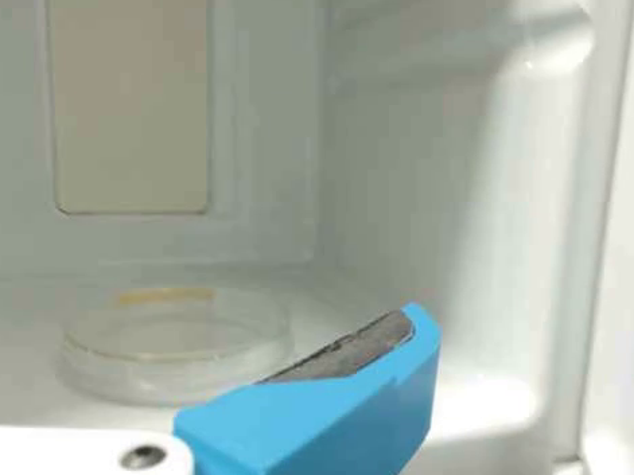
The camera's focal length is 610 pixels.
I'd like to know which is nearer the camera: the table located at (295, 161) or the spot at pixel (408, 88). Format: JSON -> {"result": null}
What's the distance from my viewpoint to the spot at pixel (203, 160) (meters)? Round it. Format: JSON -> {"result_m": 0.42}
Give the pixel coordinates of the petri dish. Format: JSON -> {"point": [175, 373]}
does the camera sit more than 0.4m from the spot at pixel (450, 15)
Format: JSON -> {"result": false}
